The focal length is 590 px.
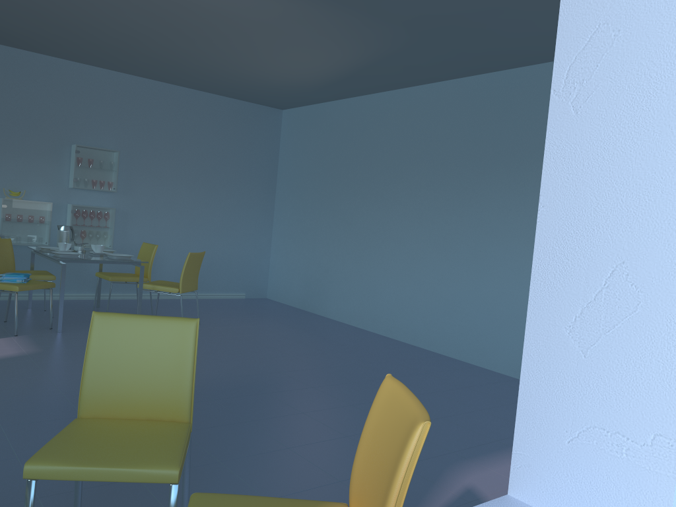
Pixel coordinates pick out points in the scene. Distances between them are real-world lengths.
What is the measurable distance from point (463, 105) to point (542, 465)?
193 inches

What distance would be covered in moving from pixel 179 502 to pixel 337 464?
0.74m

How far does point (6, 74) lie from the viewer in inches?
226

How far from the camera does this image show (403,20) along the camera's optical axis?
4.03 metres

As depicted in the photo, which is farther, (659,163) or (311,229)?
(311,229)

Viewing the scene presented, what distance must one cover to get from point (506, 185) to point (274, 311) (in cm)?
311

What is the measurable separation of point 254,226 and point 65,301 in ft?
8.06

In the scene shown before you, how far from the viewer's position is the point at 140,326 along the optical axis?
193 cm

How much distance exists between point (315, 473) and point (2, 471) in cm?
121

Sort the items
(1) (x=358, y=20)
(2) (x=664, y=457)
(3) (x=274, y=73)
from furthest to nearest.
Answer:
(3) (x=274, y=73) → (1) (x=358, y=20) → (2) (x=664, y=457)

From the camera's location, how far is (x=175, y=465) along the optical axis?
5.09 feet

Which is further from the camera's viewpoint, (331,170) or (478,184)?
(331,170)

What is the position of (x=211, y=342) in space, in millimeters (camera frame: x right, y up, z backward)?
(-1042, -732, -4827)

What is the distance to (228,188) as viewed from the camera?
733 cm

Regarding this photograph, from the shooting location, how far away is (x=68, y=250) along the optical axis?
532 centimetres

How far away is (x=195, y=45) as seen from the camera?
16.7ft

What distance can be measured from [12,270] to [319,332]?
2.72m

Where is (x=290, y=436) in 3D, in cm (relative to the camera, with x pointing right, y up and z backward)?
(-23, -90, -287)

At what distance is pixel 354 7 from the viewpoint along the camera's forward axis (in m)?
3.88

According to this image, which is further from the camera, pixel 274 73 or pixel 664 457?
pixel 274 73

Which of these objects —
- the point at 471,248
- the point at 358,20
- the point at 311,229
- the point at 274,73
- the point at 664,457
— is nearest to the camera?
the point at 664,457

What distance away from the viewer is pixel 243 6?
4.05 metres

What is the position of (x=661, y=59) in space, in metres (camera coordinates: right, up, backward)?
(0.36, 0.22, -0.65)
